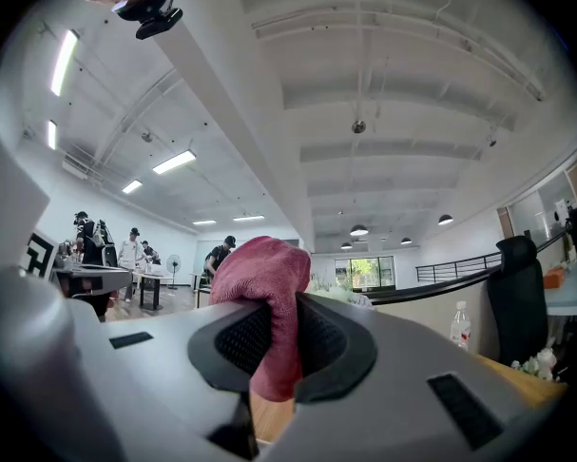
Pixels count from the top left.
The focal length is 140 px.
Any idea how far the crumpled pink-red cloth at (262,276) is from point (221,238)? 21.1 ft
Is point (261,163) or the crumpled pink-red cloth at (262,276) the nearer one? the crumpled pink-red cloth at (262,276)
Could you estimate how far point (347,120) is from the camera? 6.9 ft
